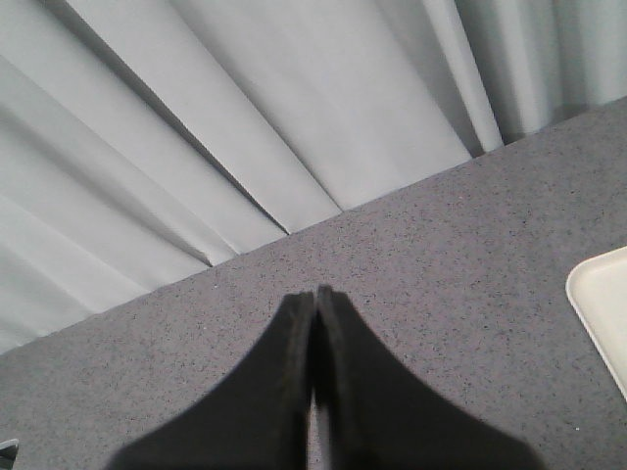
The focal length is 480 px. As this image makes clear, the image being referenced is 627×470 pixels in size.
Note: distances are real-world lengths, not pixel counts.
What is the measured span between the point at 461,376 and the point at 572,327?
0.368 ft

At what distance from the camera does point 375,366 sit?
0.082 meters

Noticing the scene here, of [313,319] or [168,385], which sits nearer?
[313,319]

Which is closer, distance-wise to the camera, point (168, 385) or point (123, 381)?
point (168, 385)

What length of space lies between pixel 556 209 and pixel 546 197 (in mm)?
22

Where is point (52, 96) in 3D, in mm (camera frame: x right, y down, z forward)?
(-278, -124, 514)

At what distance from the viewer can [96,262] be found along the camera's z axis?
0.724 metres

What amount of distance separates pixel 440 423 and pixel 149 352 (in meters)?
0.706

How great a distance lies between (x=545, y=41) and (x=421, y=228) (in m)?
0.263

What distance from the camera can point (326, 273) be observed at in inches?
25.05

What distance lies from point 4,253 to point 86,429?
27.4 cm

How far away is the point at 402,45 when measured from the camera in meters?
0.534

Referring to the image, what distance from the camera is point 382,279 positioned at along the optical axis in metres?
0.590

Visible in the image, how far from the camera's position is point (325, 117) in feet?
1.943

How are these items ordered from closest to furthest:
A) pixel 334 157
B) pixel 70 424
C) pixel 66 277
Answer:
pixel 334 157 < pixel 70 424 < pixel 66 277

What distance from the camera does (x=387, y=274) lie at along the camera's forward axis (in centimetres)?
59.1

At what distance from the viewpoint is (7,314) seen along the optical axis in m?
0.800

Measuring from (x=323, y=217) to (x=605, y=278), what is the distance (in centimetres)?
35.8

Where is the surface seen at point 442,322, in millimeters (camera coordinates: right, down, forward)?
(138, 118, 518)

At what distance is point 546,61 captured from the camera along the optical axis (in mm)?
587

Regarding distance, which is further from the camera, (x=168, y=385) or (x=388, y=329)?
(x=168, y=385)

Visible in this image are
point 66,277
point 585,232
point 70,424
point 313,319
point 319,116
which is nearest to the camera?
point 313,319

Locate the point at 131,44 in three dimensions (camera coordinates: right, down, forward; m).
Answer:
(-0.178, -0.165, 0.472)
